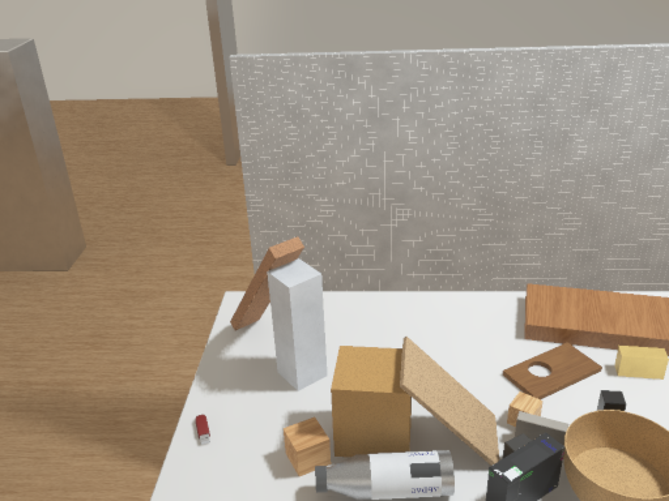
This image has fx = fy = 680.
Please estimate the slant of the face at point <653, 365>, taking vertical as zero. roughly 1 degree
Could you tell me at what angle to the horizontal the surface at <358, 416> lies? roughly 90 degrees
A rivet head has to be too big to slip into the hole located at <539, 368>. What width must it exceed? roughly 0.03 m
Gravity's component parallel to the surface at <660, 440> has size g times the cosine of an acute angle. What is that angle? roughly 6 degrees
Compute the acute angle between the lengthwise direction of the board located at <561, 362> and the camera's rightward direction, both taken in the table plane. roughly 29 degrees
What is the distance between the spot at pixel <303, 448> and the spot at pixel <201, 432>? roughly 0.16 m
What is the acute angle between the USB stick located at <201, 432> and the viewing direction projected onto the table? roughly 16 degrees
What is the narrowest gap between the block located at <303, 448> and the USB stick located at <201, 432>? roughly 0.10 m
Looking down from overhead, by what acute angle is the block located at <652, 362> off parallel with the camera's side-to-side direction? roughly 10 degrees
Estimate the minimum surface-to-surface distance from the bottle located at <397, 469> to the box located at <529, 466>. roughly 0.04 m
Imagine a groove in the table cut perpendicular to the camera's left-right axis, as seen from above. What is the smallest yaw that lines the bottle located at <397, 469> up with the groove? roughly 90 degrees
